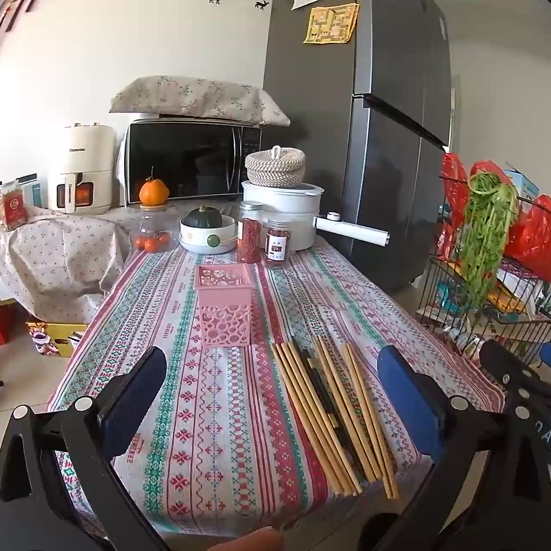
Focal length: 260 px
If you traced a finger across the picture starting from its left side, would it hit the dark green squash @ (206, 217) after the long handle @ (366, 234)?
No
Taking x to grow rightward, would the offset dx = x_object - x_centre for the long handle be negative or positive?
Positive
